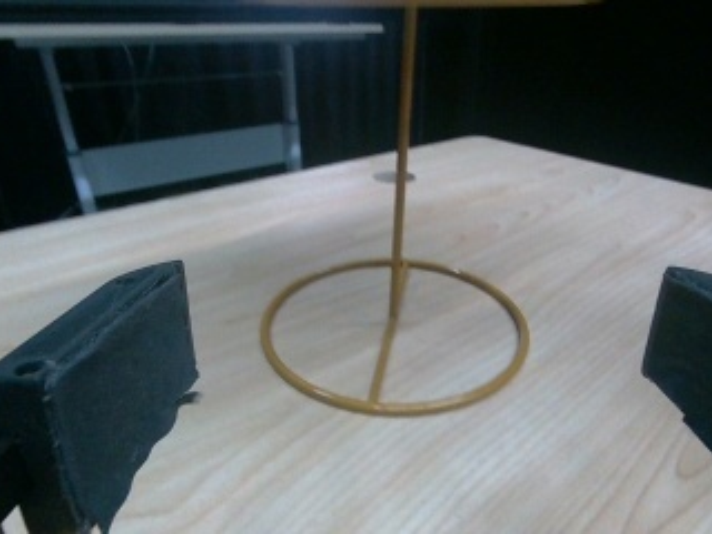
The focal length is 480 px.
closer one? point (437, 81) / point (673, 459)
point (673, 459)

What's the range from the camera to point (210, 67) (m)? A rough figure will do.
1.9 metres

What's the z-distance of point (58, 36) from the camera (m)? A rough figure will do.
1.1 metres

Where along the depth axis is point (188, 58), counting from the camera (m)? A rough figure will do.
1.8 metres

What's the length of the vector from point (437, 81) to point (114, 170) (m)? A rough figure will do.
1.1 metres

